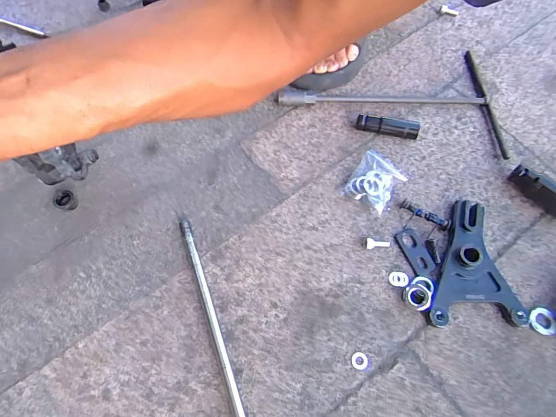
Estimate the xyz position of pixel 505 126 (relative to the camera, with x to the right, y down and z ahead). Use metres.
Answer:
(0.303, -0.110, 0.472)

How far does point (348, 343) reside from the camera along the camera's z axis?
1.184 feet

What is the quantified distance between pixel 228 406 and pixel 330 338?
11.8cm

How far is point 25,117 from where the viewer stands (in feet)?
0.646

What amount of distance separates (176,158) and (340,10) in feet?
0.939

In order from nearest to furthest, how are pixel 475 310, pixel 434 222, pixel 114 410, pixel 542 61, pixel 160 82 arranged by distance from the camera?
pixel 160 82 < pixel 114 410 < pixel 475 310 < pixel 434 222 < pixel 542 61

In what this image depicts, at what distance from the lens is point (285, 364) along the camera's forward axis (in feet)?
1.165

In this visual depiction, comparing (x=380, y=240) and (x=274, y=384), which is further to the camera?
(x=380, y=240)

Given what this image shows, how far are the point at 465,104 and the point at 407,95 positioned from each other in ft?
0.257

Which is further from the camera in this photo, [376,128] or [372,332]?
[376,128]

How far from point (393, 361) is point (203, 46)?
0.334 metres

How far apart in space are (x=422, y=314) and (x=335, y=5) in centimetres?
30.9

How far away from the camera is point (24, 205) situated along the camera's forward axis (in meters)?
0.412

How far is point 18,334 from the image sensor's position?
1.181ft

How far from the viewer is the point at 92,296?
14.83 inches

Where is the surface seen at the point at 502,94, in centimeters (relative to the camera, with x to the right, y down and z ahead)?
(31.4, -15.8, 49.4)

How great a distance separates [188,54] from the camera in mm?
225

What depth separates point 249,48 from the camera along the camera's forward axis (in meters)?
0.238

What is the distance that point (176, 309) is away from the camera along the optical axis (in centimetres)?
37.3

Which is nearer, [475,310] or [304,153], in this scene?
[475,310]

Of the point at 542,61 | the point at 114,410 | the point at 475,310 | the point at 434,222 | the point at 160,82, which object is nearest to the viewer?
the point at 160,82

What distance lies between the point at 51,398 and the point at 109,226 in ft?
0.582

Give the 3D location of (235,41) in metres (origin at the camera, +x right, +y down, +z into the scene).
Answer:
(-0.028, -0.110, 0.233)
